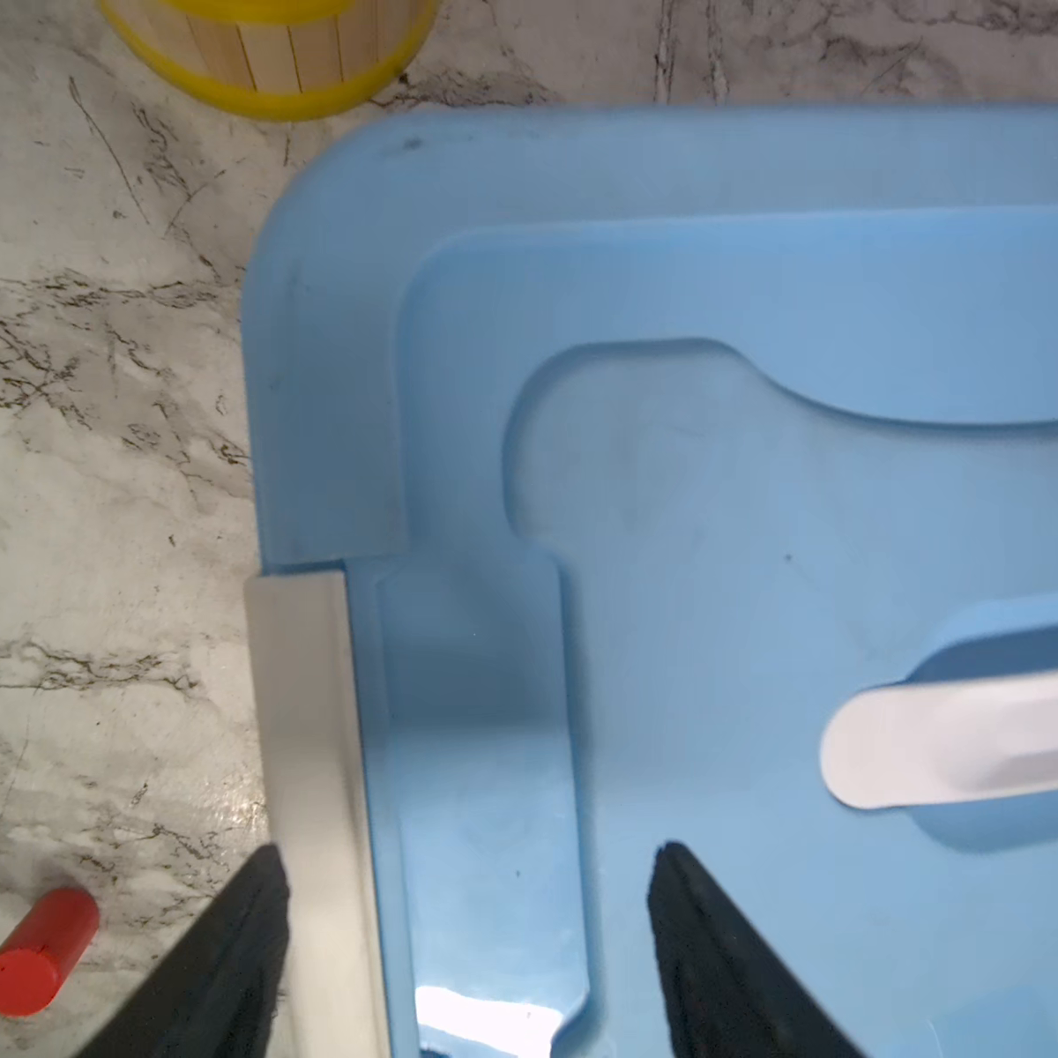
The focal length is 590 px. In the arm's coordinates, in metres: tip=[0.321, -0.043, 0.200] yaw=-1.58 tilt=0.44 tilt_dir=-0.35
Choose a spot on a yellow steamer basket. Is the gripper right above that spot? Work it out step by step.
Yellow steamer basket: pixel (284, 60)
Where the gripper would land: (444, 828)
Error right in the image: about -0.044 m
Error up in the image: about 0.221 m
Image right, in the arm's axes = (cos(yaw), sin(yaw)) = (cos(-1.58), sin(-1.58)) = (-0.009, -1.000)
Image up, in the arm's axes = (-sin(yaw), cos(yaw)) = (1.000, -0.009)
Move = error right * image right + error up * image up = -0.044 * (-0.009, -1.000) + 0.221 * (1.000, -0.009) = (0.221, 0.042) m
New position = tip + move = (0.321, -0.043) + (0.221, 0.042) = (0.542, -0.001) m
Length of the move = sqrt(0.221^2 + 0.042^2) = 0.225 m
Lined up (within 0.02 m)? 0.225 >= 0.02, so no
